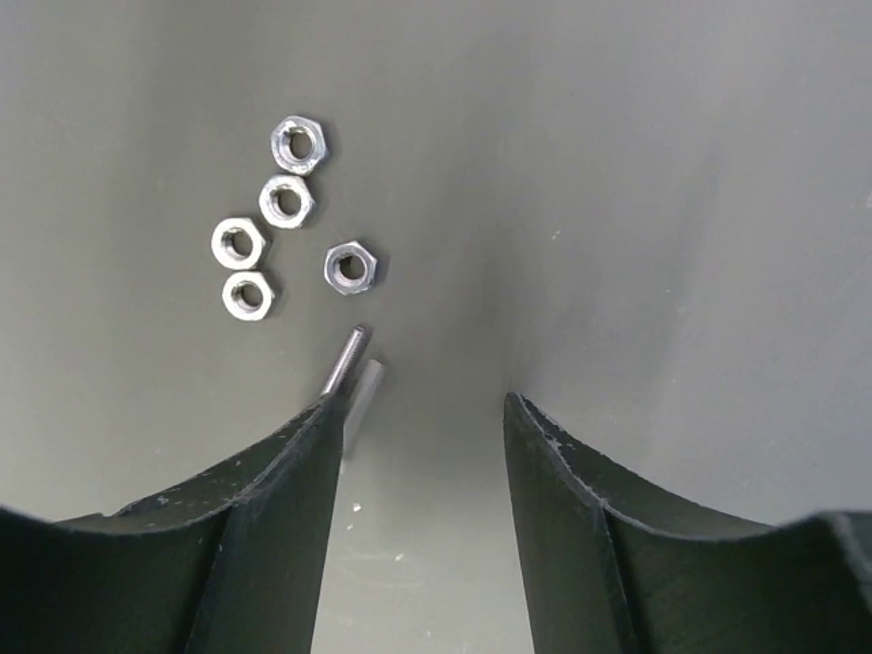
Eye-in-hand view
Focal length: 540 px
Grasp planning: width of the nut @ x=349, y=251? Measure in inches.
0.5 inches

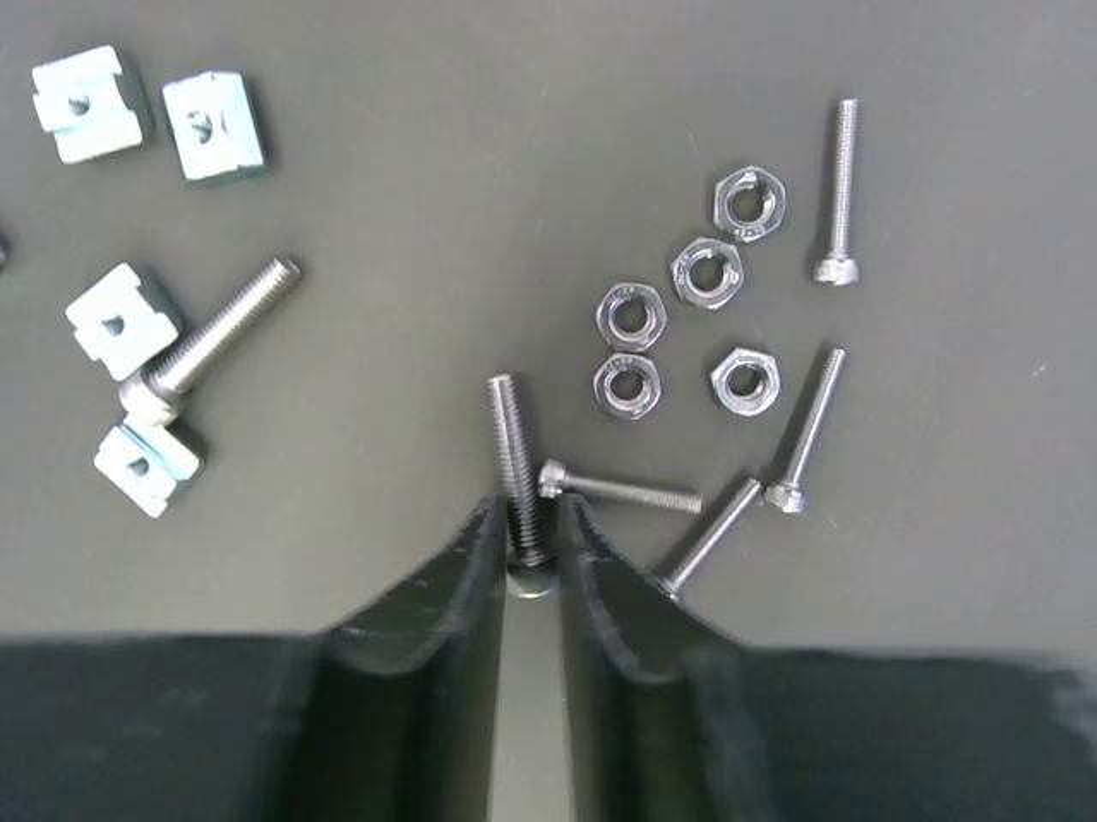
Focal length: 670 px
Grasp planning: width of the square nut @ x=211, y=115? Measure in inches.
0.7 inches

